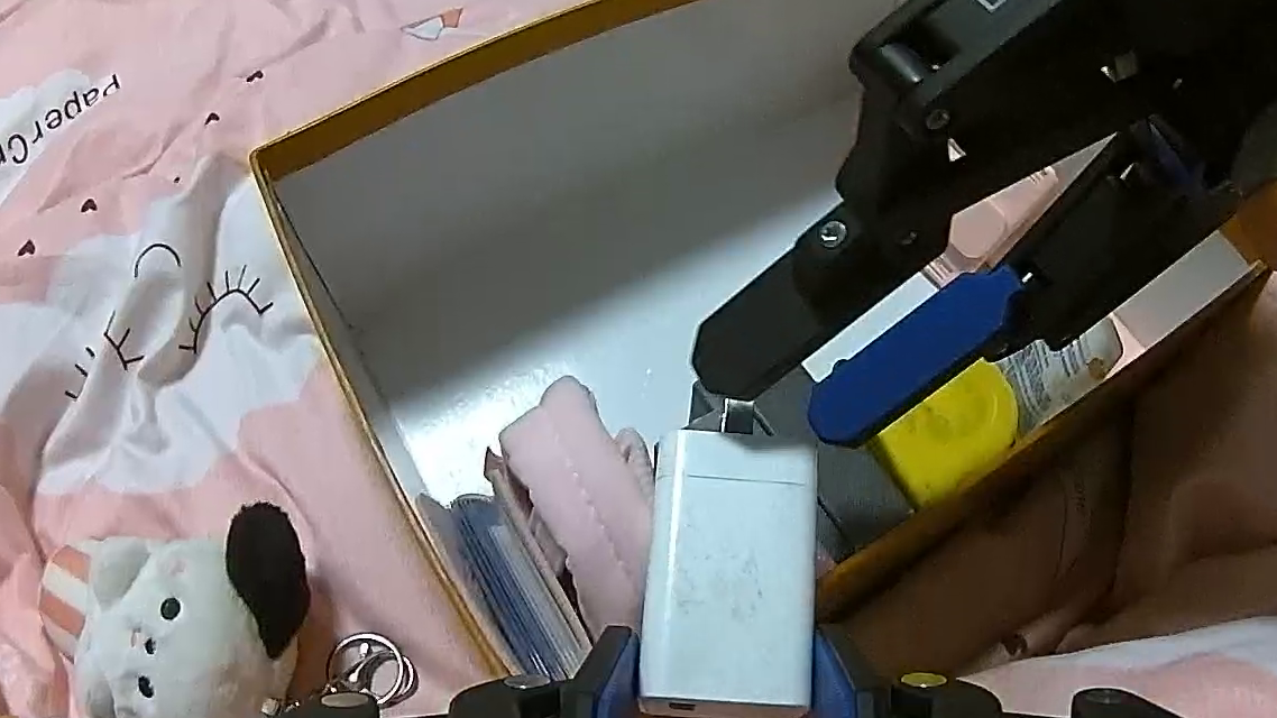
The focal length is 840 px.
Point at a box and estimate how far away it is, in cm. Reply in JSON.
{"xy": [542, 208], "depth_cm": 35.9}
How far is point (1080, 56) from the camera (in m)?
0.113
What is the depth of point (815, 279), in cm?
14.6
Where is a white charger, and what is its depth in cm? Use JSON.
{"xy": [728, 588], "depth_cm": 14.4}
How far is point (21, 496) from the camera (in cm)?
27.6
